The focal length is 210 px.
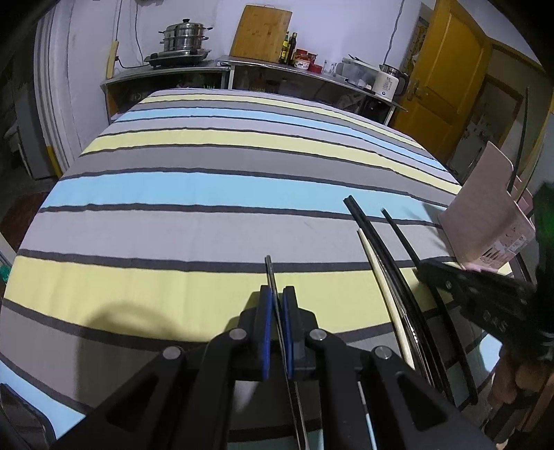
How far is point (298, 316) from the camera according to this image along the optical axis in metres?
0.090

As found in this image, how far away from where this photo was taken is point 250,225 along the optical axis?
15.6cm

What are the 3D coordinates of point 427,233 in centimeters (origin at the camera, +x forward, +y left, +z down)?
(20.0, -17.8, -0.4)

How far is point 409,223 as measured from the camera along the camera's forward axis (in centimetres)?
20.1

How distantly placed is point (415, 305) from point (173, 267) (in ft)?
0.588

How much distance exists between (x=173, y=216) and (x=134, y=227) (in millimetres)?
32

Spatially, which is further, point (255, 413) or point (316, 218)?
point (316, 218)

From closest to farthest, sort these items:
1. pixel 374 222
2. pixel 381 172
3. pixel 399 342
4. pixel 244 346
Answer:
pixel 244 346, pixel 399 342, pixel 374 222, pixel 381 172

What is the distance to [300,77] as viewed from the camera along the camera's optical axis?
1.131m

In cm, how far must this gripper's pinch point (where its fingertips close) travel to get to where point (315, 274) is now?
3.2

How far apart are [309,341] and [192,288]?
0.250 feet

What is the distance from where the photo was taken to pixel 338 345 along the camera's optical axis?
70 mm

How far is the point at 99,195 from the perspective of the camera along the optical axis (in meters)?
0.144

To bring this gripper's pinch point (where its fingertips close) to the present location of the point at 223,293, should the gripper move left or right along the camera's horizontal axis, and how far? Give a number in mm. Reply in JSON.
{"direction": "left", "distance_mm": 29}

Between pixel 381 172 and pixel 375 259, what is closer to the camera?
pixel 375 259

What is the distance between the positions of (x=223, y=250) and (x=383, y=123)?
145.8cm

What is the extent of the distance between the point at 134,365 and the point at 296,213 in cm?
15.8

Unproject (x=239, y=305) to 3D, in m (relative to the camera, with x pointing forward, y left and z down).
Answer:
(0.117, 0.019, 0.039)

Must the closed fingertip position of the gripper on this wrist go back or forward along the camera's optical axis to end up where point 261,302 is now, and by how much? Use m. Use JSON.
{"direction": "back", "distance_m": 0.031}

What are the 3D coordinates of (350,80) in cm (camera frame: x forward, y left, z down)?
(107.5, -51.5, -104.9)

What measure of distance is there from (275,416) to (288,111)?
0.425m

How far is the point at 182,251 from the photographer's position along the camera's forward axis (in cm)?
13.1

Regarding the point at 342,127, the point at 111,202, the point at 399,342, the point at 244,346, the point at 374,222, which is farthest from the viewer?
the point at 342,127

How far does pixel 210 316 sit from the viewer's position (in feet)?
0.358

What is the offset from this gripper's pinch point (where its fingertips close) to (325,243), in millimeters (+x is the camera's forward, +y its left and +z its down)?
(29, -40, -30)

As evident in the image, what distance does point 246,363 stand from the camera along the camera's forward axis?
2.61 inches

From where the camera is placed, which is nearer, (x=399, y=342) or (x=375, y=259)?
(x=399, y=342)
